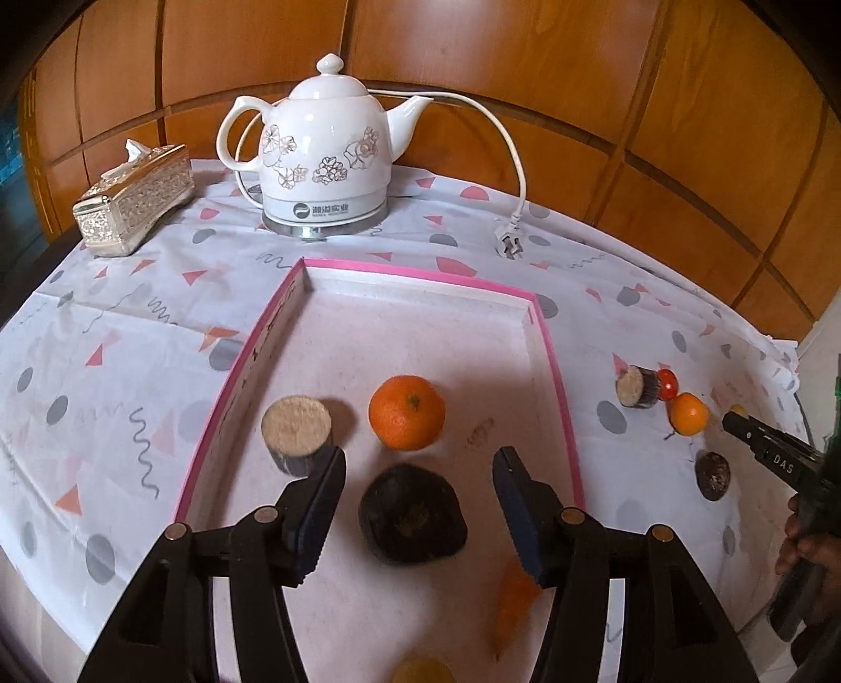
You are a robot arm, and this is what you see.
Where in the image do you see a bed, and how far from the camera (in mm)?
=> not in view
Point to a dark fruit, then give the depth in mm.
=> (x=412, y=518), 125 millimetres
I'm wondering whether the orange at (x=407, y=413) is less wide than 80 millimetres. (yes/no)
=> yes
